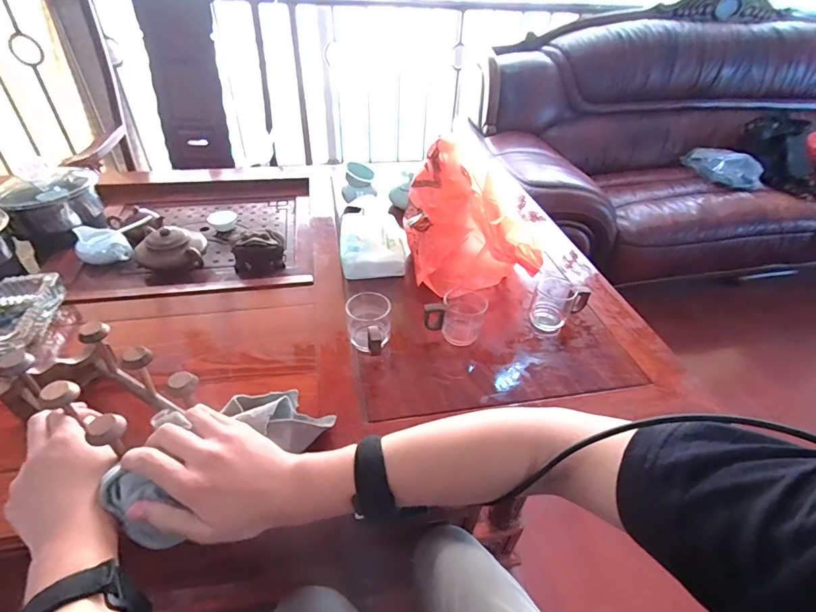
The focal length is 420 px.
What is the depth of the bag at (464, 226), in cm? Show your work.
Edges: (449, 135), (483, 288)
Real size ≈ 24.4 cm
Size in pixels = √((483 − 449)² + (288 − 135)²) = 157 px
Depth = focal length × real size ÷ size in pixels = 420 × 24.4 ÷ 157 = 65.3 cm
